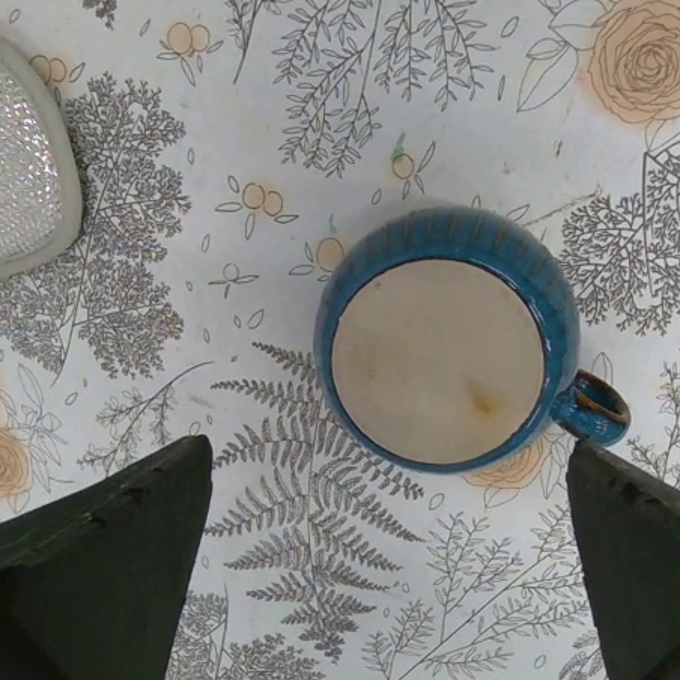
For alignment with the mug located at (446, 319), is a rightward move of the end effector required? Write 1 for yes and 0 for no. 1
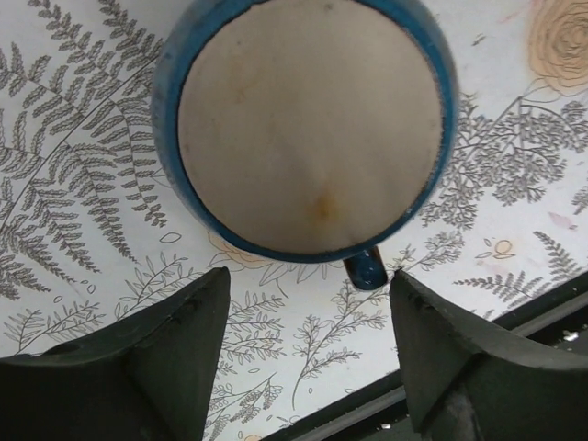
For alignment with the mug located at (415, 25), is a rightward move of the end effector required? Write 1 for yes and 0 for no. 1
